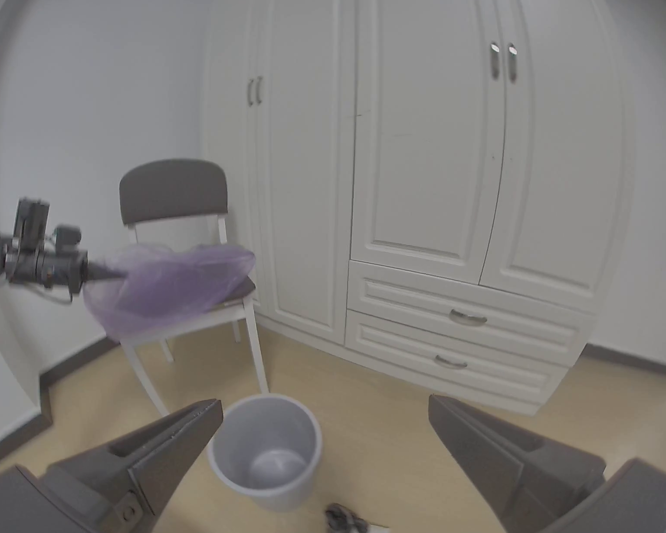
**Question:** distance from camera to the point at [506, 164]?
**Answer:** roughly 457 mm

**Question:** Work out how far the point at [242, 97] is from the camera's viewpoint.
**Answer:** roughly 742 mm

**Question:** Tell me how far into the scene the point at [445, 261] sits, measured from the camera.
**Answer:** roughly 600 mm

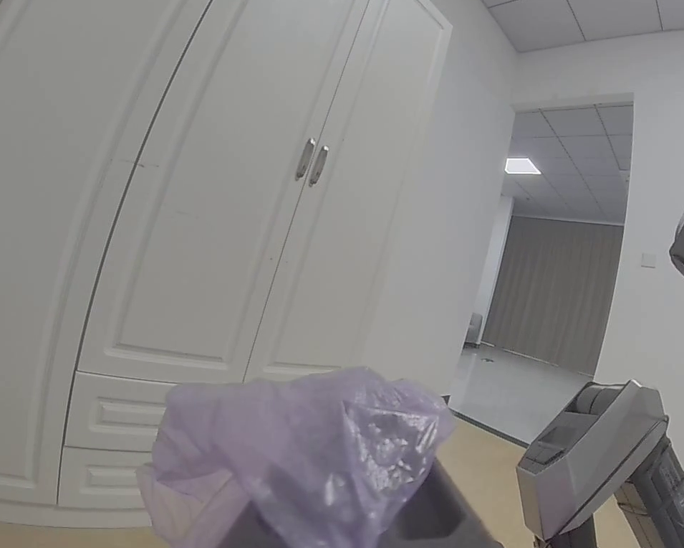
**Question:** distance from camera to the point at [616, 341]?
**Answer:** roughly 1882 mm

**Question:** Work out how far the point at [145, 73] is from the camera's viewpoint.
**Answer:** roughly 620 mm

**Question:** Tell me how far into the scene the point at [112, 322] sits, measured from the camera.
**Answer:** roughly 703 mm

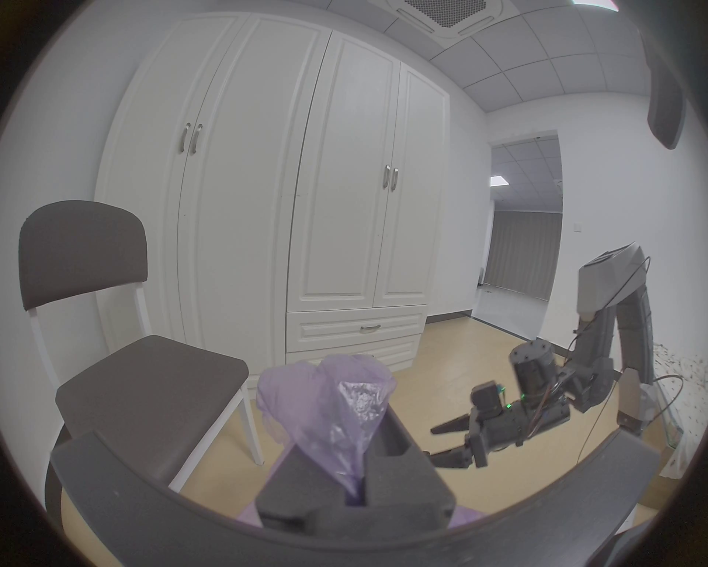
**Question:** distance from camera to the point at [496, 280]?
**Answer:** roughly 5287 mm

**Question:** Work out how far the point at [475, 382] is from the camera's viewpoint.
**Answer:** roughly 1023 mm

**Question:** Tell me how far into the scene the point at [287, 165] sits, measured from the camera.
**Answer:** roughly 591 mm

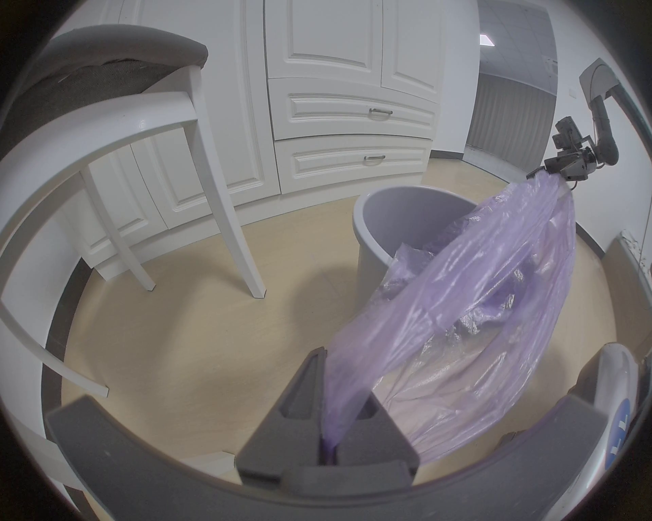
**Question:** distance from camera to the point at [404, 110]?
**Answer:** roughly 537 mm

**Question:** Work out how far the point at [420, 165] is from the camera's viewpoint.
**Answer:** roughly 788 mm

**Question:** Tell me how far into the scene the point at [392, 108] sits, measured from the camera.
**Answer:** roughly 516 mm

